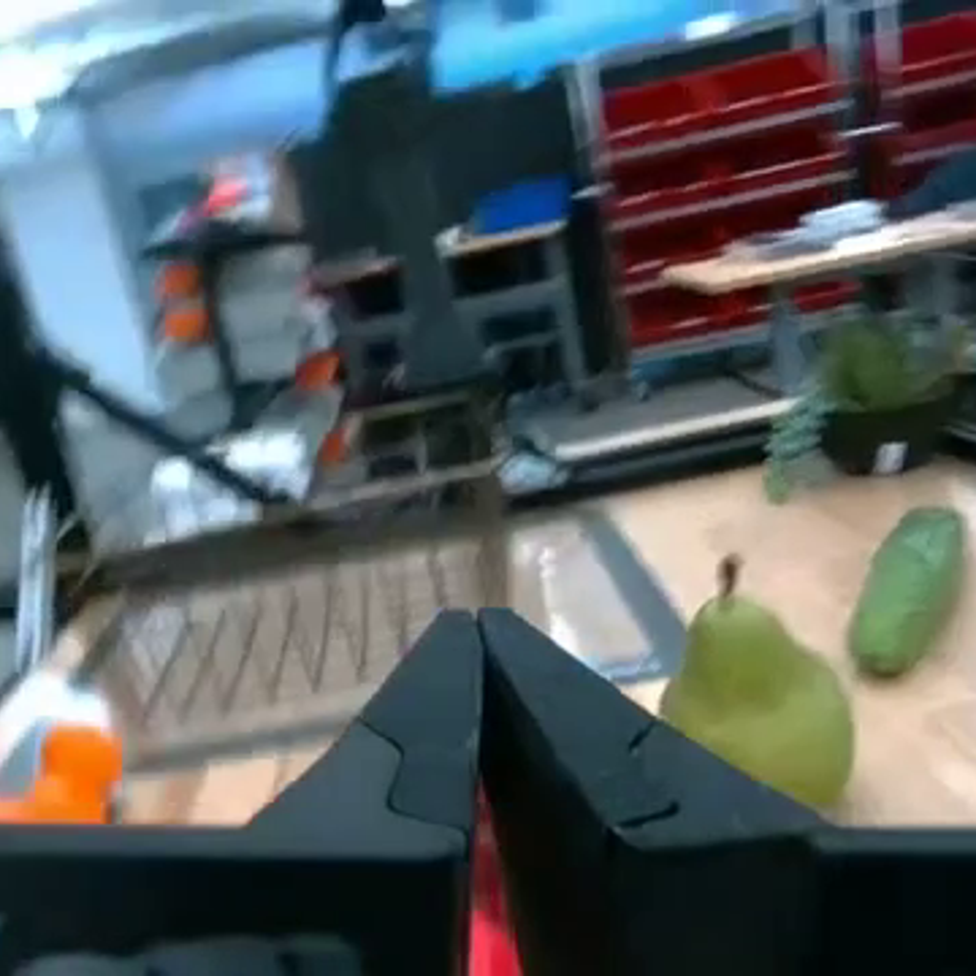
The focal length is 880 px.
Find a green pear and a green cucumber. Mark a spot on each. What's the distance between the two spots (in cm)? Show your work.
Green pear: pixel (752, 700), depth ~ 32.3 cm
Green cucumber: pixel (909, 595), depth ~ 42.9 cm
Gap in the image plane ~ 12.5 cm
Depth gap = 42.9 - 32.3 = 10.6 cm
Distance = sqrt(gap in the image plane**2 + depth gap**2) = sqrt(12.5**2 + 10.6**2) = 16.4 cm
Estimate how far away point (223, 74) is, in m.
4.840
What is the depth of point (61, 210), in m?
5.209
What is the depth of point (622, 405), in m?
4.396
